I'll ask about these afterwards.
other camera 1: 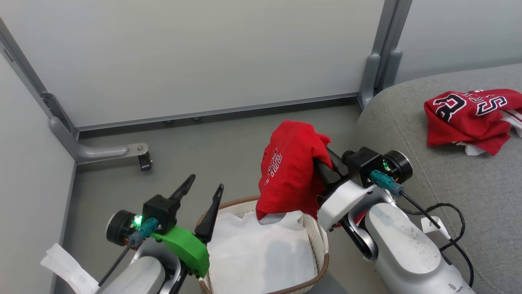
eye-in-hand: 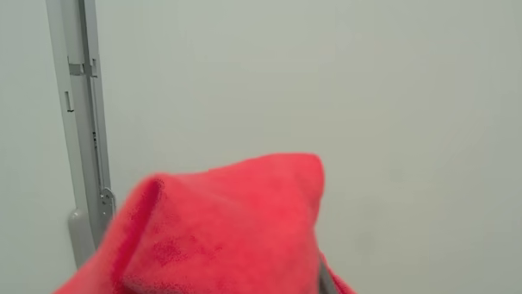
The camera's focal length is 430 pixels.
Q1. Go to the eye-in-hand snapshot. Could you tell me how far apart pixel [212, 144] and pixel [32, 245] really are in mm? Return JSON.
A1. {"result_mm": 375}

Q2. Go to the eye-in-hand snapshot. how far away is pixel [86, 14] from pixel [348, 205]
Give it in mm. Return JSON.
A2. {"result_mm": 566}

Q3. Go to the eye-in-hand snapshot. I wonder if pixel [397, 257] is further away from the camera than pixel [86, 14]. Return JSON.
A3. {"result": false}

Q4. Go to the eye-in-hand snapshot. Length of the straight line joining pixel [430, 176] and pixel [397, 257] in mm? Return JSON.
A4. {"result_mm": 148}

